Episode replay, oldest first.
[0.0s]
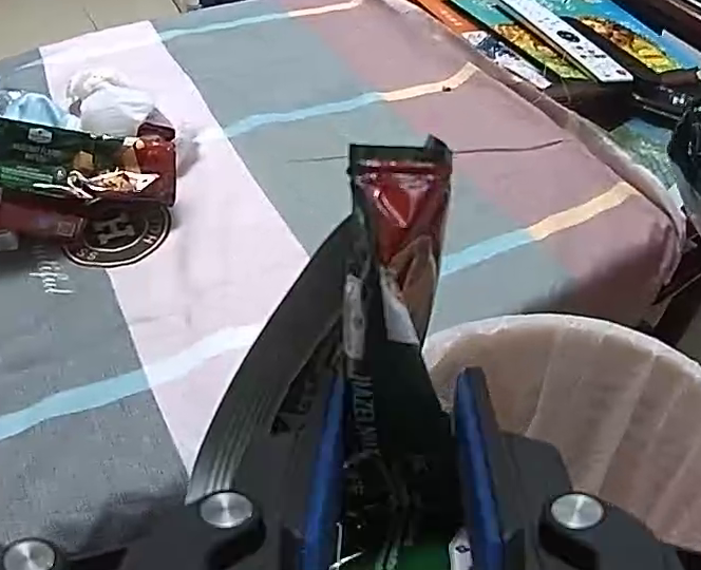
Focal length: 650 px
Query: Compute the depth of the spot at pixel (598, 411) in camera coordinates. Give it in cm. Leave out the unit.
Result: 40
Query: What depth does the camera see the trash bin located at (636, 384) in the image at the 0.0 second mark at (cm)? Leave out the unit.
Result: 39
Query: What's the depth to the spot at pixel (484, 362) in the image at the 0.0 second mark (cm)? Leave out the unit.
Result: 39
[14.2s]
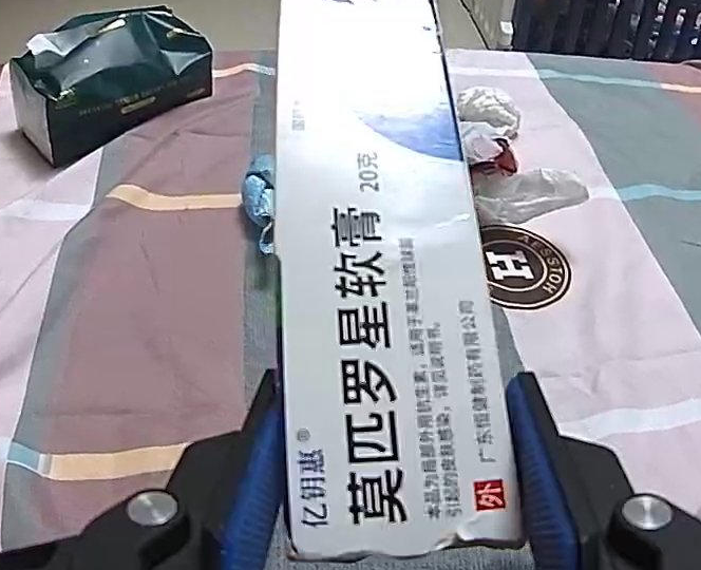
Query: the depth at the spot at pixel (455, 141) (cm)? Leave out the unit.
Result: 13
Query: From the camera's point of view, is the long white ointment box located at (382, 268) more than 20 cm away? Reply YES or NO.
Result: NO.
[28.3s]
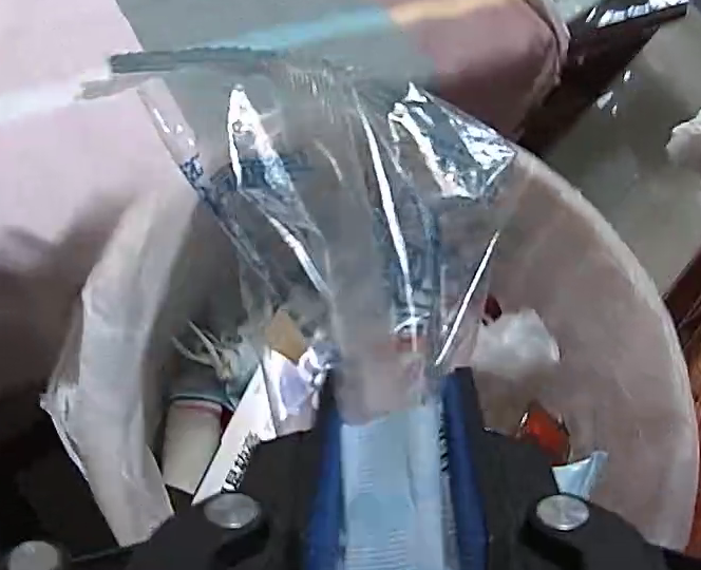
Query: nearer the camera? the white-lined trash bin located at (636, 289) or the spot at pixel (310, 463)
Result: spot at pixel (310, 463)
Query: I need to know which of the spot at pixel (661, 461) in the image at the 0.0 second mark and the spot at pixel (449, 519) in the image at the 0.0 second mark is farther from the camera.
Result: spot at pixel (661, 461) in the image at the 0.0 second mark
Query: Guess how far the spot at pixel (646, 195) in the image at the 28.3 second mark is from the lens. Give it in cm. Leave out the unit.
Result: 114
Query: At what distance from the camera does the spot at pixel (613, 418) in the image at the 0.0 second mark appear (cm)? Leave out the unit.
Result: 40
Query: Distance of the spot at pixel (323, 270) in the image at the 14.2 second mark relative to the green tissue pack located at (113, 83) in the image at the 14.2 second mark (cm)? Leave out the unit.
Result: 42
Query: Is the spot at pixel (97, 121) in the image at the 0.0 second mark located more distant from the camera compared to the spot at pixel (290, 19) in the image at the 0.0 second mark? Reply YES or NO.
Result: NO.
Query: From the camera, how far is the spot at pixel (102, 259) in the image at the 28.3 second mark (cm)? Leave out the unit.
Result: 23
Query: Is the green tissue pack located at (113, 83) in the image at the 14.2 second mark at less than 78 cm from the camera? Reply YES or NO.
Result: YES.
